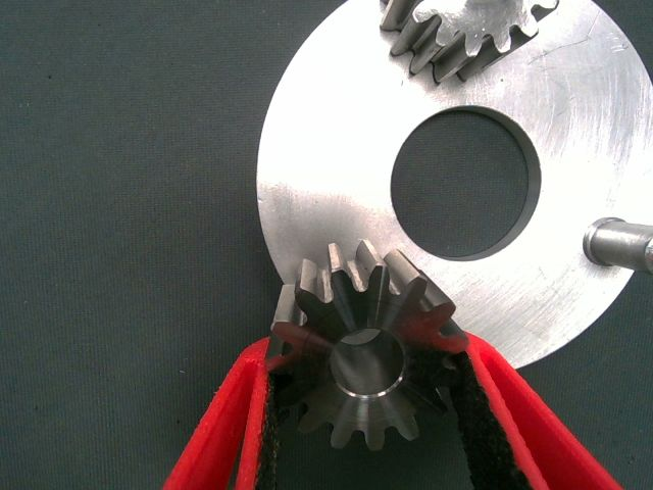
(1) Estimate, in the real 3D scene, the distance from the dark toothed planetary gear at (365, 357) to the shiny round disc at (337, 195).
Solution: Best guess: 58mm.
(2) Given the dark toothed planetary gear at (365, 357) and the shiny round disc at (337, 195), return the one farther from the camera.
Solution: The shiny round disc.
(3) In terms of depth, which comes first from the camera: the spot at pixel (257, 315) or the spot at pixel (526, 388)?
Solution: That would be the spot at pixel (526, 388).
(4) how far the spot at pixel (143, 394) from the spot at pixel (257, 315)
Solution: Looks like 51mm.
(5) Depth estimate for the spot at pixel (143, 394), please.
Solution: 141mm or so.
